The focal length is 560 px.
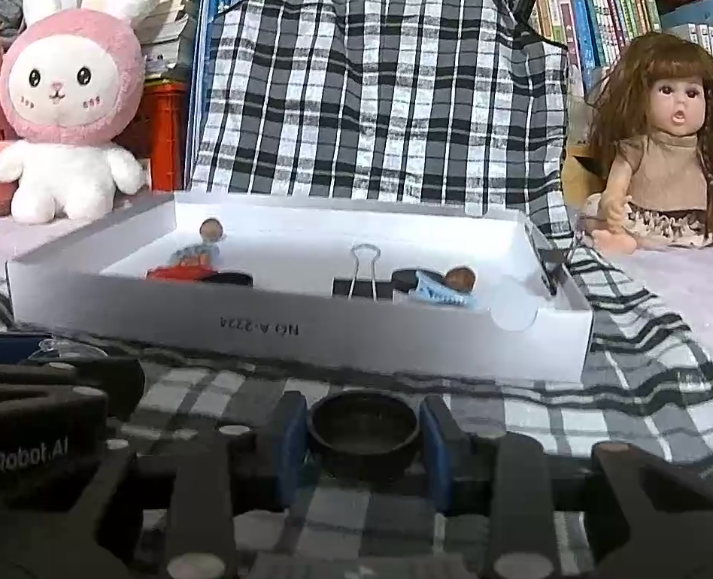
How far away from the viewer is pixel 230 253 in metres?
0.408

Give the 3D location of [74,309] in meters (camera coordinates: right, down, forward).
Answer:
(-0.146, 0.011, 0.264)

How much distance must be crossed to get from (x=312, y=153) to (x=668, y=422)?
45.5 cm

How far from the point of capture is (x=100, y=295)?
0.259m

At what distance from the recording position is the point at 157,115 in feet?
2.006

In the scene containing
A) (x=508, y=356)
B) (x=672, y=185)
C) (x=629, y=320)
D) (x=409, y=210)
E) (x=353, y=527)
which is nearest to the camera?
(x=353, y=527)

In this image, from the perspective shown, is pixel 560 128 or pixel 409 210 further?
pixel 560 128

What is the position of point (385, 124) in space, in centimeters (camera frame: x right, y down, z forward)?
(3.0, -17.3, 57.3)

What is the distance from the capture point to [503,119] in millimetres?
555

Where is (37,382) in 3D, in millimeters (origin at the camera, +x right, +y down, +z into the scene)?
(-69, 21, 107)

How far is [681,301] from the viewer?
0.353 m

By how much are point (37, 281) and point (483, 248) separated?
322mm

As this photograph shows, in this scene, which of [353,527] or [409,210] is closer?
[353,527]

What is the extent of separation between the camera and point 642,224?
505 mm

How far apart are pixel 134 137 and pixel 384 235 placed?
0.367 metres

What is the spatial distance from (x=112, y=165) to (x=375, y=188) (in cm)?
29.1

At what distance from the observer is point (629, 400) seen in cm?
22.4

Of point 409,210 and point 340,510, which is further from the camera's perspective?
point 409,210

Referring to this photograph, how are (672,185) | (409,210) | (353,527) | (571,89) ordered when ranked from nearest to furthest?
(353,527)
(409,210)
(672,185)
(571,89)

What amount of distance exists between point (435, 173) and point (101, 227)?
0.335m

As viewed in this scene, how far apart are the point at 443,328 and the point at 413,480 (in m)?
0.086

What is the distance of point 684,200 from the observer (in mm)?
499

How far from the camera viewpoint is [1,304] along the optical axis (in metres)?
0.281
